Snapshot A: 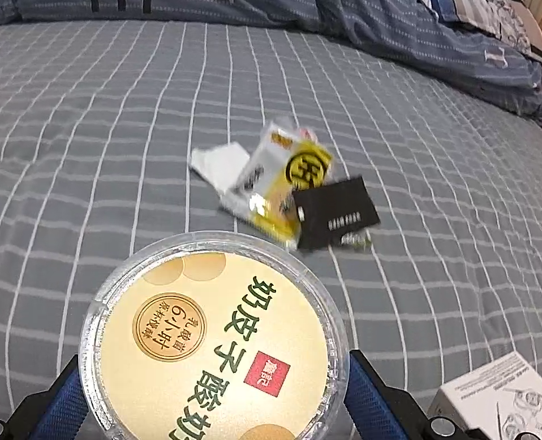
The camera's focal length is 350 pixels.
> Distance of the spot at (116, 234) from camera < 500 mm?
Yep.
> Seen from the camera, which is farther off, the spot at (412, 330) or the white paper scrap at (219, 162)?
The white paper scrap at (219, 162).
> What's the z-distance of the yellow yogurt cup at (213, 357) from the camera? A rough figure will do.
96 mm.
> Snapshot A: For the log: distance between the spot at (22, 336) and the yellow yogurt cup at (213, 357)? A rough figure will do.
213 mm.
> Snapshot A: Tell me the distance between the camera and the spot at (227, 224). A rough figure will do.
342 mm.
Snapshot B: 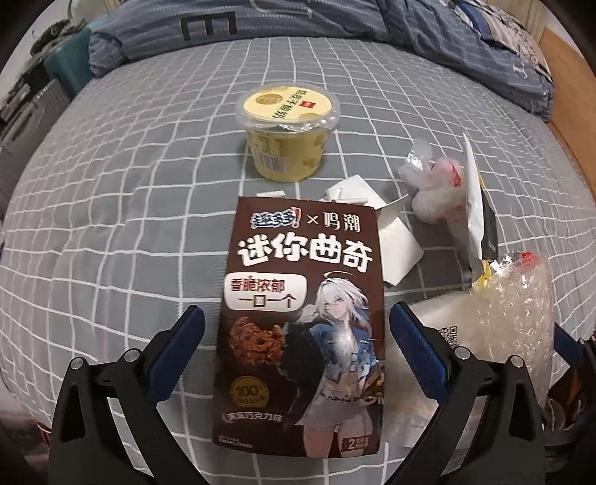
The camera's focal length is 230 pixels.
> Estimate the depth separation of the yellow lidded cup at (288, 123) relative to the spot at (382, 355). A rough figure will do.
44 mm.
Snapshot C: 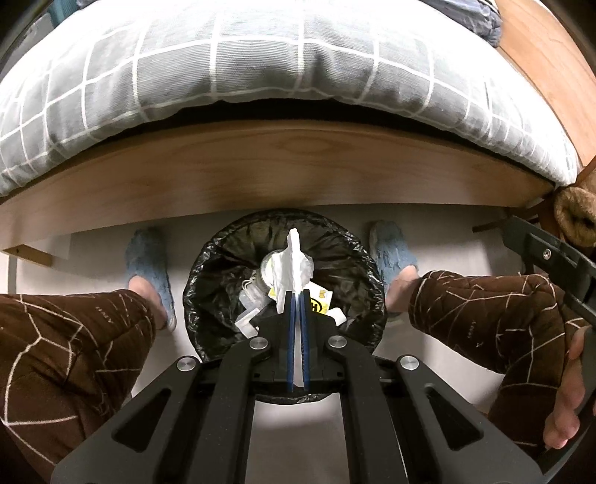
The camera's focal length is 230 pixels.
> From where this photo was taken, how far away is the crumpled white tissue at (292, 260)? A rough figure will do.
150 mm.
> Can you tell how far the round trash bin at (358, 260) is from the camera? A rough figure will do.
331 mm.
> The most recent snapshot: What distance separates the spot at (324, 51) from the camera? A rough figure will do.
96 mm.
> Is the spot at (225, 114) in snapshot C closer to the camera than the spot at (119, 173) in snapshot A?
Yep.
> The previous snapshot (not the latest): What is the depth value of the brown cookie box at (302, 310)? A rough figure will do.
110 mm.
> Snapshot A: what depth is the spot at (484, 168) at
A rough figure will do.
595 mm.
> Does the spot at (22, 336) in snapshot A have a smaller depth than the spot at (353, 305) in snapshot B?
Nope.
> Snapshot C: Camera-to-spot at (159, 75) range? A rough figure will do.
83 mm.
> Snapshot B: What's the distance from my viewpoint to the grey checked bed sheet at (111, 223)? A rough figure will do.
184 mm.
